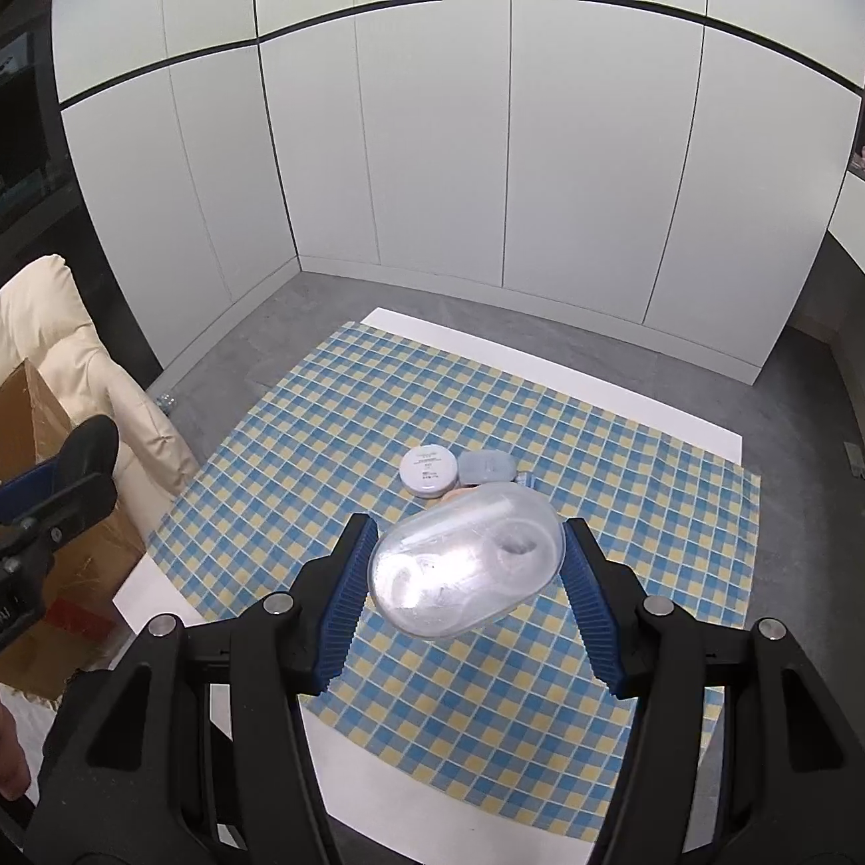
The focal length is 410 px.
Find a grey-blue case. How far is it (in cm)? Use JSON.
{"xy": [486, 466], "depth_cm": 39.8}
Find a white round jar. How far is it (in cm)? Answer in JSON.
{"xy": [428, 470], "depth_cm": 39.2}
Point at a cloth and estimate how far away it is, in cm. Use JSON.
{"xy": [329, 426], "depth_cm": 44.7}
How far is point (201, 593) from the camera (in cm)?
31.3
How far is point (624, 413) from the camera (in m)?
0.455
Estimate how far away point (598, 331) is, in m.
1.267
